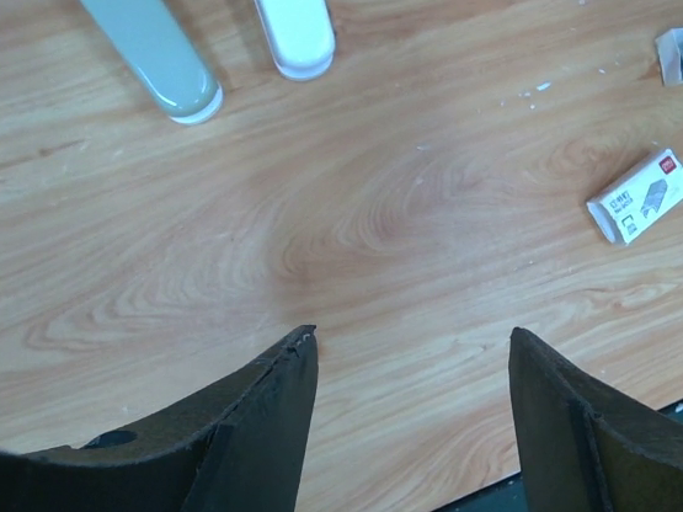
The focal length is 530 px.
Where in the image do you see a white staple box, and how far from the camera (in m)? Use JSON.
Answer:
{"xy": [641, 195], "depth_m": 0.280}

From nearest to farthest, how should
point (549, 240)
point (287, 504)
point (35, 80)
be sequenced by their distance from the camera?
1. point (287, 504)
2. point (35, 80)
3. point (549, 240)

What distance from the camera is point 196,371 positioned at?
28.6 cm

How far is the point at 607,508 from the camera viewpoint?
69 mm

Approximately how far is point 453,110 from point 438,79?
0.018 meters

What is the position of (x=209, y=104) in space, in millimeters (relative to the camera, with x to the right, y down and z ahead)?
(-62, -73, 271)

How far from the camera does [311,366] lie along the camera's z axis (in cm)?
14.1

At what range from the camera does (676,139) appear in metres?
0.299

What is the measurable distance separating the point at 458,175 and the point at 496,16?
0.296 feet

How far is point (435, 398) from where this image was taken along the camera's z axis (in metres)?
0.296

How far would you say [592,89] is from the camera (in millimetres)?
294

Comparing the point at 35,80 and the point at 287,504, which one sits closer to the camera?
the point at 287,504

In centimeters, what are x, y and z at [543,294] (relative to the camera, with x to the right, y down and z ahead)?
(11.8, 2.3, 29.8)

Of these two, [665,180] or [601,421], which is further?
[665,180]

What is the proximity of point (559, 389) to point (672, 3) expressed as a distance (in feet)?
1.017

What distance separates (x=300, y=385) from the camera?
12.6 centimetres

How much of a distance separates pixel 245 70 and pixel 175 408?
0.223m

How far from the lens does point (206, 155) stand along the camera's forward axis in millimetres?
281
